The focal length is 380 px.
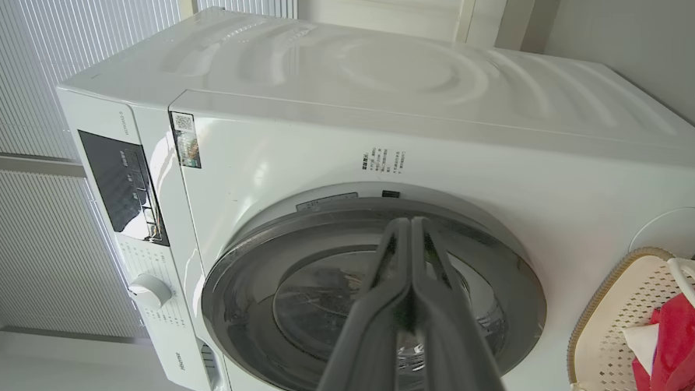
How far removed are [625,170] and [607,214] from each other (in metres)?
0.06

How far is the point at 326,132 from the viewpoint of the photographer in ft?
1.33

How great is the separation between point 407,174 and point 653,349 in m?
0.42

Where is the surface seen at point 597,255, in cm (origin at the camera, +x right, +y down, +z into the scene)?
(32.9, 8.2, 47.1)

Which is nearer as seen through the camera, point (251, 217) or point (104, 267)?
point (251, 217)

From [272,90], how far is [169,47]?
21.5cm

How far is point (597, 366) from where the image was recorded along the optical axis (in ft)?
1.79

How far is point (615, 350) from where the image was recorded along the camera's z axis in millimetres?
538

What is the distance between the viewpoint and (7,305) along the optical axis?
2132 mm

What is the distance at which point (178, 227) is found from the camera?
1.714ft

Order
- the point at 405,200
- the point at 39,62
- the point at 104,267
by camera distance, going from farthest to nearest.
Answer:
the point at 104,267 → the point at 39,62 → the point at 405,200

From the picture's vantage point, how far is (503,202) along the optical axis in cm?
43.5

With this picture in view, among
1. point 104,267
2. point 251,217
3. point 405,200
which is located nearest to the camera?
point 405,200

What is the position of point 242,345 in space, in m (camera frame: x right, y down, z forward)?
(-0.152, 0.218, 0.592)

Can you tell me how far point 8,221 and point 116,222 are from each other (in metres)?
1.68

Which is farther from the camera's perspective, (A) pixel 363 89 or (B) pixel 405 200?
(A) pixel 363 89

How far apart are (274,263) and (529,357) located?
0.45 m

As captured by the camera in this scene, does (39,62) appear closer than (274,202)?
No

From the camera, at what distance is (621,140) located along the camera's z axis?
0.41m

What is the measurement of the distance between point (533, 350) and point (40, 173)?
6.019 feet

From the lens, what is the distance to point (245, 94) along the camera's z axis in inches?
17.87

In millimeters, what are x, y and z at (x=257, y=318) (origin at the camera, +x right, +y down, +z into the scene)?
(-126, 173, 572)

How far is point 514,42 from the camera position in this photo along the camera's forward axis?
1.03 meters
